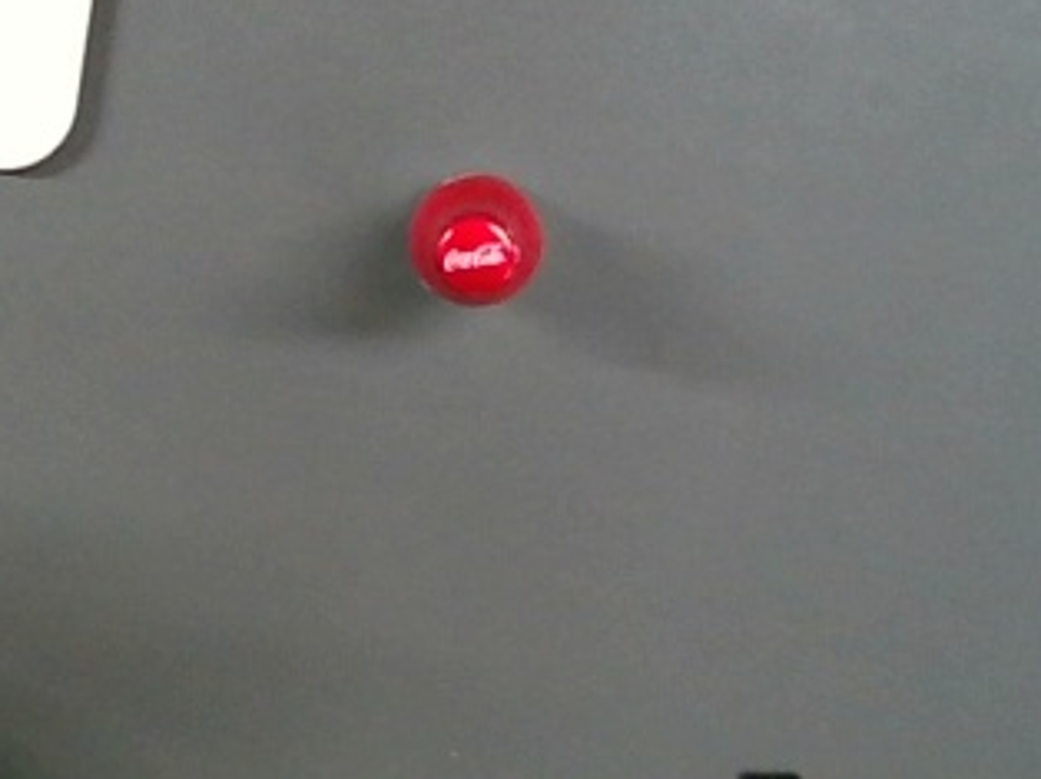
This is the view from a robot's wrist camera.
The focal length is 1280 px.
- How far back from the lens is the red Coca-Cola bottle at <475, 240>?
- 0.432 meters
